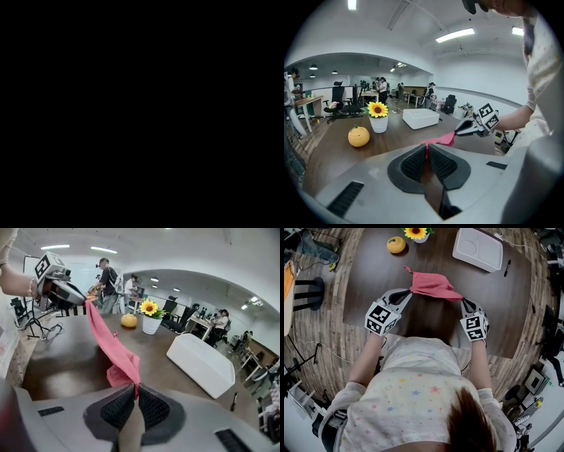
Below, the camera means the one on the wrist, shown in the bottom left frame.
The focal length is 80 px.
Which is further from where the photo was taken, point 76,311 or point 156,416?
point 76,311

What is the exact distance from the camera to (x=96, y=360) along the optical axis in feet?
0.750

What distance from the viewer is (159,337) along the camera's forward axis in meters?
0.464

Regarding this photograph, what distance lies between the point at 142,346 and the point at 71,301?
295mm

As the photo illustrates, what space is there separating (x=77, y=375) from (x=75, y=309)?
5.283 feet

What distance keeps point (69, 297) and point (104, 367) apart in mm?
208

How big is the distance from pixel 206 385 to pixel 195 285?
500.5 cm

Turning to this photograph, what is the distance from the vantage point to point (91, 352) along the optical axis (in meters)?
0.245

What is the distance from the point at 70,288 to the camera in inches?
5.88

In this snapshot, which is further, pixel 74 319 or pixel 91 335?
pixel 74 319

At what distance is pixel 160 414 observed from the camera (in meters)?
0.061

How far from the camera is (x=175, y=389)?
0.198 m

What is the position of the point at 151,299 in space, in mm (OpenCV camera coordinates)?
(470, -1665, 3098)

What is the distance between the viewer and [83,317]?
0.492 m

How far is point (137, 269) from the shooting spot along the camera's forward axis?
352.0cm

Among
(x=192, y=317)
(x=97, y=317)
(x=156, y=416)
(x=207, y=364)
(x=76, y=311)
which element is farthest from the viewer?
(x=192, y=317)

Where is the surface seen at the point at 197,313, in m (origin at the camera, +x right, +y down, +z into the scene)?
(2.319, -1.100, 2.860)

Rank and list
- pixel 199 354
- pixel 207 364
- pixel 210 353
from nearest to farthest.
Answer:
pixel 207 364 < pixel 199 354 < pixel 210 353

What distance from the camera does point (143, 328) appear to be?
1.538 feet

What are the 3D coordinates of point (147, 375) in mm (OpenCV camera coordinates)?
(22, 104, 228)

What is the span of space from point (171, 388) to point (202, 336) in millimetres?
4095

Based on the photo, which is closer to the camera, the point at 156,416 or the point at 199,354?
the point at 156,416

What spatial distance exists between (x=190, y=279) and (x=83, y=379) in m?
5.230
